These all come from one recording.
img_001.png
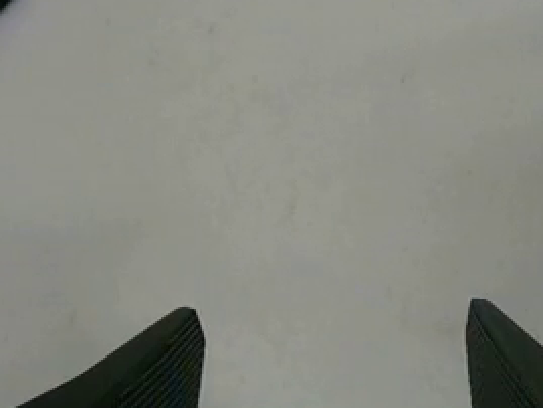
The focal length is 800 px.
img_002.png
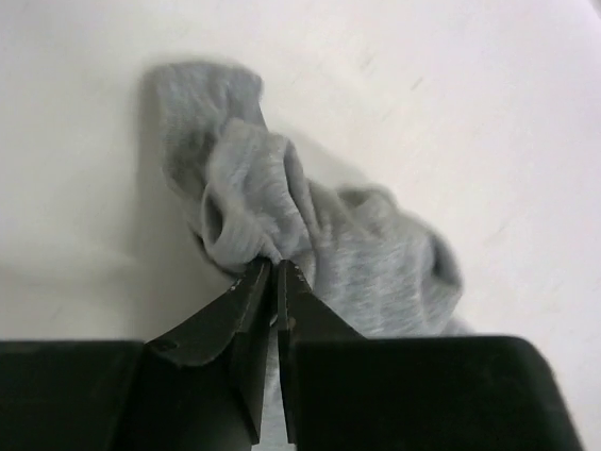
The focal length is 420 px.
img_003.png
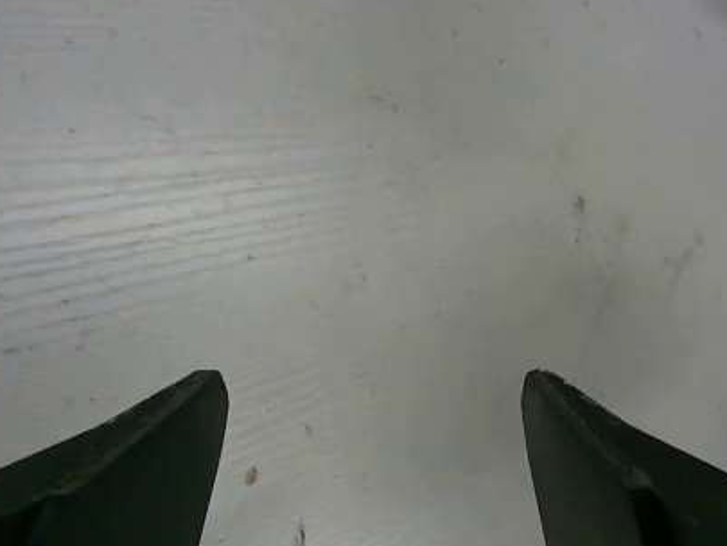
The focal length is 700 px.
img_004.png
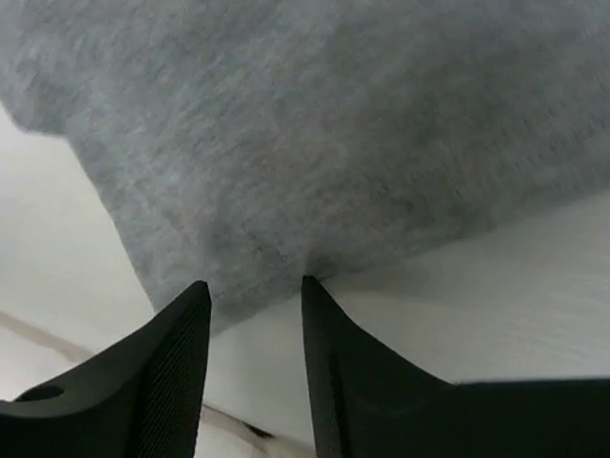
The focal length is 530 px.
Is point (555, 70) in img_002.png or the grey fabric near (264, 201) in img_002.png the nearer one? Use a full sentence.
Looking at point (555, 70) in img_002.png and the grey fabric near (264, 201) in img_002.png, the camera sits closer to the grey fabric near (264, 201) in img_002.png.
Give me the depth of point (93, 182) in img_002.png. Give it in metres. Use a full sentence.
Looking through the camera, point (93, 182) in img_002.png is about 0.172 m away.
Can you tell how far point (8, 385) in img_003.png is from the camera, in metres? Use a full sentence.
The camera sees point (8, 385) in img_003.png at a depth of 0.188 m.
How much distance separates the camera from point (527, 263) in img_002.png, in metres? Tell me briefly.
The depth of point (527, 263) in img_002.png is 0.349 m.
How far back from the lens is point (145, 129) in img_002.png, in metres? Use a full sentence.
By my estimate, point (145, 129) in img_002.png is 0.183 m from the camera.
